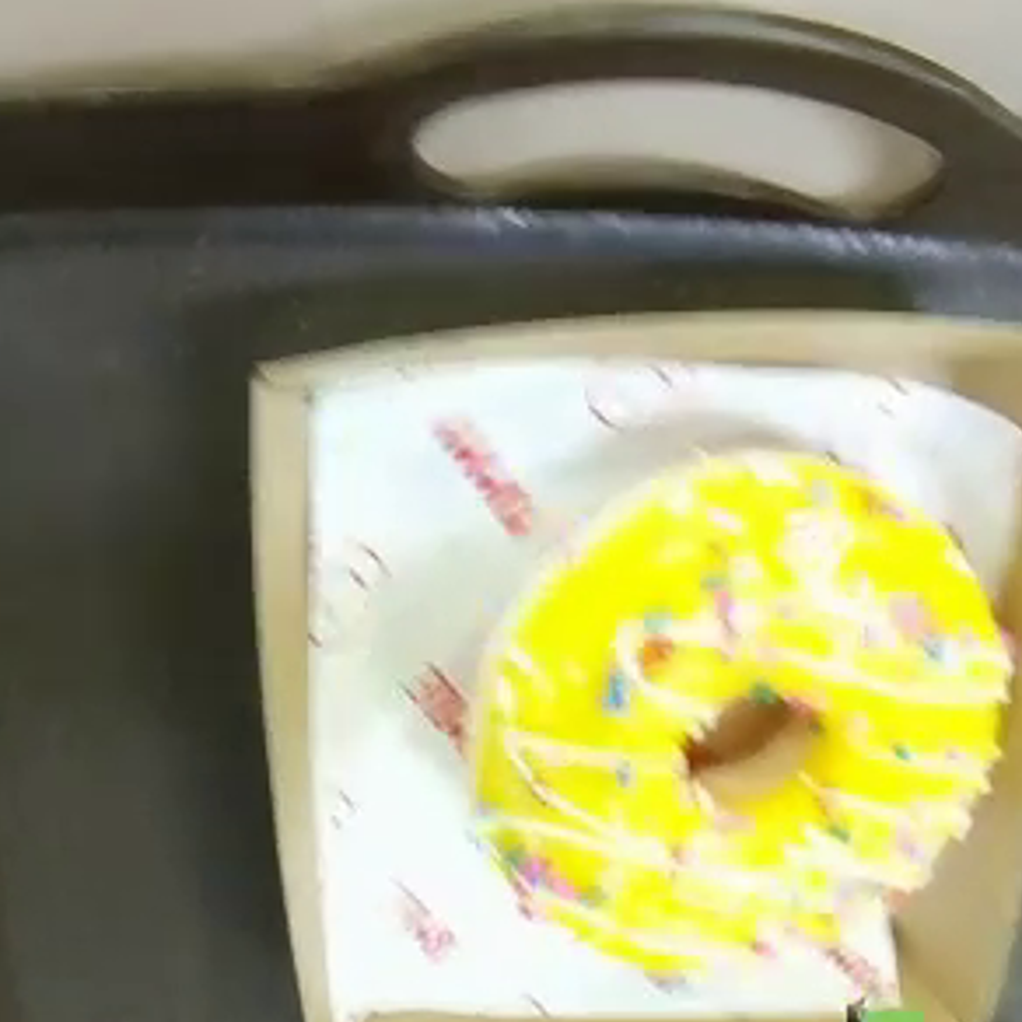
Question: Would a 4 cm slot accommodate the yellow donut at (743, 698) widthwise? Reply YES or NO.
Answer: NO.

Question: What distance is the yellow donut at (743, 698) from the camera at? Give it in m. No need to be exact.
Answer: 0.21 m.

